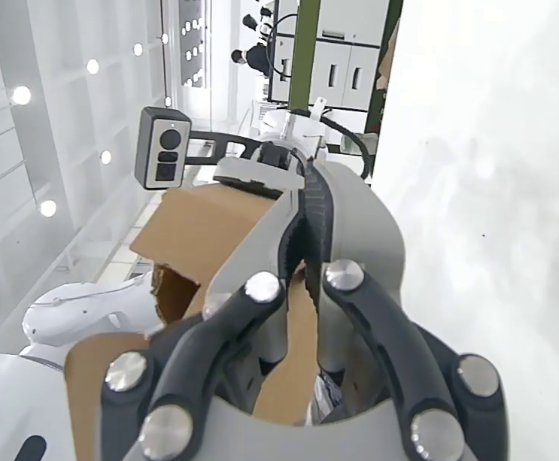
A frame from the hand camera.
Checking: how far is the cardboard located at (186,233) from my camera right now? 19 centimeters.
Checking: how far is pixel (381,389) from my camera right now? 7 centimeters.
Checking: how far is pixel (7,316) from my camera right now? 454 centimeters.
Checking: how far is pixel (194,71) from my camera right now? 690 centimeters.
